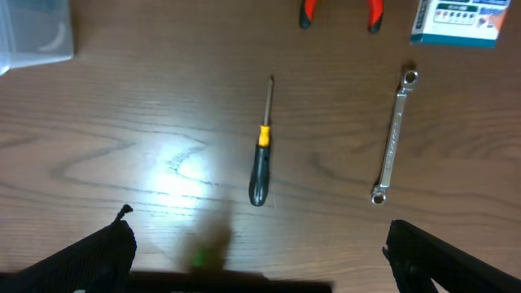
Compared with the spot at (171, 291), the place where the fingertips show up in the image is higher.
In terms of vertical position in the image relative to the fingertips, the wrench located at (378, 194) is further up.
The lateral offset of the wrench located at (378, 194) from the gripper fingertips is 149 millimeters to the right.
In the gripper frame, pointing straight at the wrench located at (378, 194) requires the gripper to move down.
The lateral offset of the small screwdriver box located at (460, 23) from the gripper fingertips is 193 millimeters to the right.
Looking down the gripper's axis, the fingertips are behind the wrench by 202 millimeters.
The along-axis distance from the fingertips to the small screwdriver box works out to 207 millimeters.
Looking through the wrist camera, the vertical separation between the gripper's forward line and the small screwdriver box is 74 millimeters up.
